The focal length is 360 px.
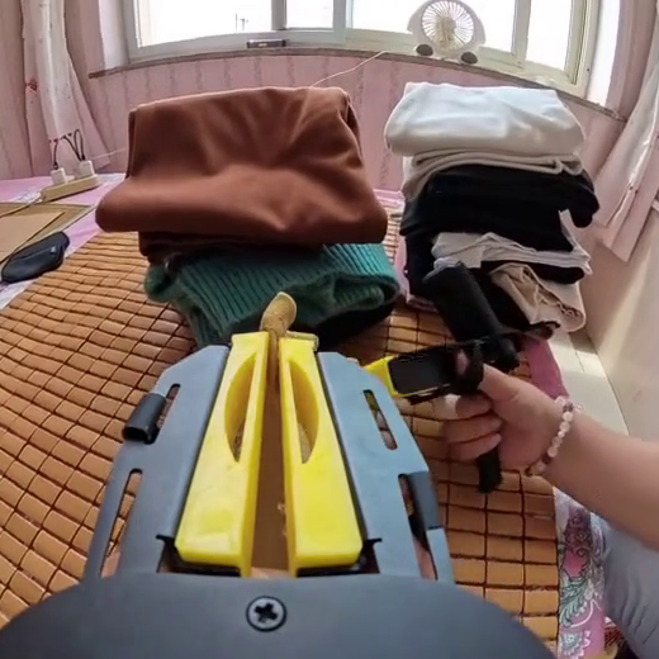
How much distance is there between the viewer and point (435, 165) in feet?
1.68

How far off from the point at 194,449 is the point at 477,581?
0.35m

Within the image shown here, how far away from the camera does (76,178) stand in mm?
995

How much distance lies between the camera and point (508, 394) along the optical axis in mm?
293

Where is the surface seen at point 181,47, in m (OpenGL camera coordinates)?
(-0.705, 1.463, -1.382)

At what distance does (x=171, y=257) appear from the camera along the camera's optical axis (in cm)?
40.7

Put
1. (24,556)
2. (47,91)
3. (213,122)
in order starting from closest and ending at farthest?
(24,556) < (213,122) < (47,91)

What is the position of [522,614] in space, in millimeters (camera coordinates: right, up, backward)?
(199, -270, -253)

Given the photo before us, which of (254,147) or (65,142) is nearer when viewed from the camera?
(254,147)

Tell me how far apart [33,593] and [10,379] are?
337 millimetres

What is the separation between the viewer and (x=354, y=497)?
0.07m

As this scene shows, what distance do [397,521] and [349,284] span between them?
1.157ft

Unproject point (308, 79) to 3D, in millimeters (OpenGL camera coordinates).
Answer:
(-59, 1075, -1313)

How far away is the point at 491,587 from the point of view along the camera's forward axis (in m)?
0.28

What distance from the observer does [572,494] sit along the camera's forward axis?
313 mm

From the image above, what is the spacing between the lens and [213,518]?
0.06 meters

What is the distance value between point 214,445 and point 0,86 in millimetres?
2304

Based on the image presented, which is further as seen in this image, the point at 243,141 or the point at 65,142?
the point at 65,142

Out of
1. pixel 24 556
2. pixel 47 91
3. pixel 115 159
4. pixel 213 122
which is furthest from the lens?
pixel 115 159

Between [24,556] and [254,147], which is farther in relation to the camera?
[254,147]

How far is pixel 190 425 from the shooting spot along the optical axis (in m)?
0.08

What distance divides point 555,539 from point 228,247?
0.51m

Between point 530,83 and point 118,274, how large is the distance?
66.35 inches
